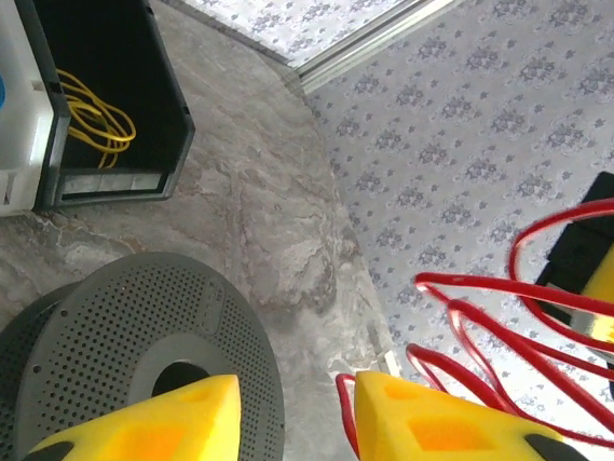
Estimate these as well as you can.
[request] Which image direction, right or left, takes a centred tool toward the perforated grey spool at (149, 311)?
[reply] left
[request] If the arm jogs its gripper a bit to the left in the camera image, does that move it away from or toward the perforated grey spool at (149, 311)?
[reply] toward
